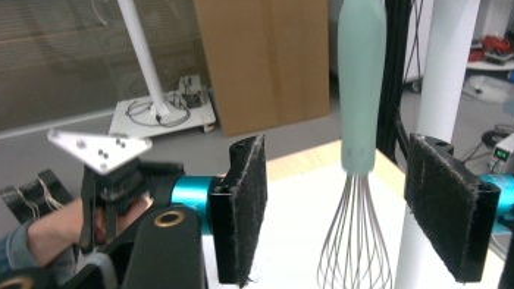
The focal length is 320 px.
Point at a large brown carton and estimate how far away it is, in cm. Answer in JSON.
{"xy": [262, 12], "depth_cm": 173.6}
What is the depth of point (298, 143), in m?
1.97
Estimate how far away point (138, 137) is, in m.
1.96
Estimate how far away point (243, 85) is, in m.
1.91
